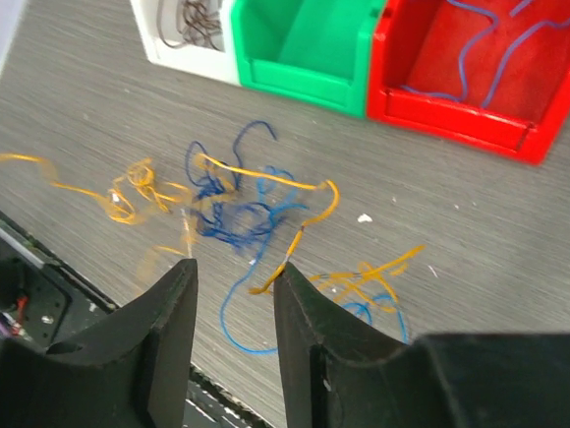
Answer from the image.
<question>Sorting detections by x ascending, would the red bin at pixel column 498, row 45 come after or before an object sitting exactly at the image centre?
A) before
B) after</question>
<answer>B</answer>
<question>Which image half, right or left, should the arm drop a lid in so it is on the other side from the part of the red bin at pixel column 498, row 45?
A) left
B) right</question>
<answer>A</answer>
